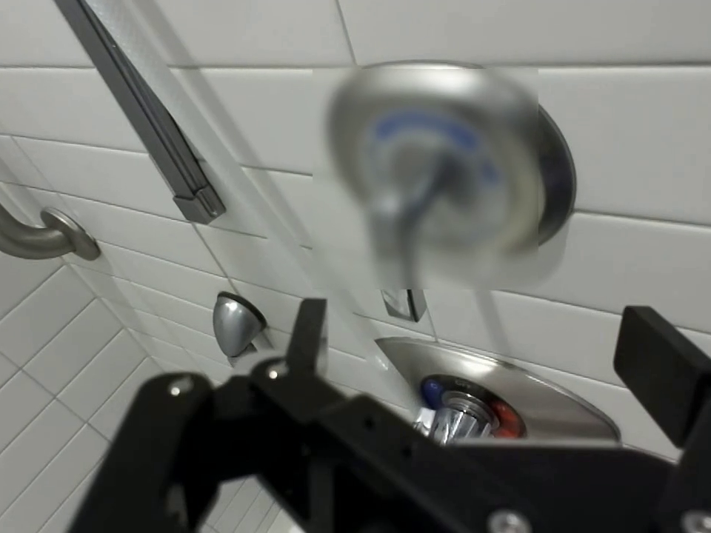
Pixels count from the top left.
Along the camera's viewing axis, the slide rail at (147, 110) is 382 mm out.
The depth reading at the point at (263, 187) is 388 mm.
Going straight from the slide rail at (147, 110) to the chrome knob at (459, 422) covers 335 mm.
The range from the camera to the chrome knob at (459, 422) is 442 mm.
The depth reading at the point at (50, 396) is 798 mm.
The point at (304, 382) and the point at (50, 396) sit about 824 mm from each other.
